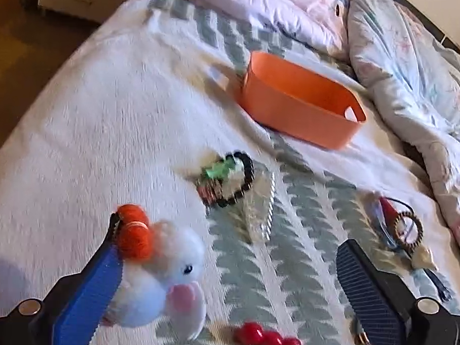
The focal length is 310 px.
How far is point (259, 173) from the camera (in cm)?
32.2
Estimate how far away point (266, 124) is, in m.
0.458
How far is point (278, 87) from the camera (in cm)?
55.5
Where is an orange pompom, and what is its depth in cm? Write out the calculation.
Location: (134, 240)
Edge pixels: (117, 233), (151, 233)
Apparent span = 151 − 117 = 34 px
Physical span ≈ 1.3 cm
Distance = focal length × physical span ÷ apparent span = 310 × 1.3 ÷ 34 = 11.9 cm
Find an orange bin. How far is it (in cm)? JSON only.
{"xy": [285, 96], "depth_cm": 41.8}
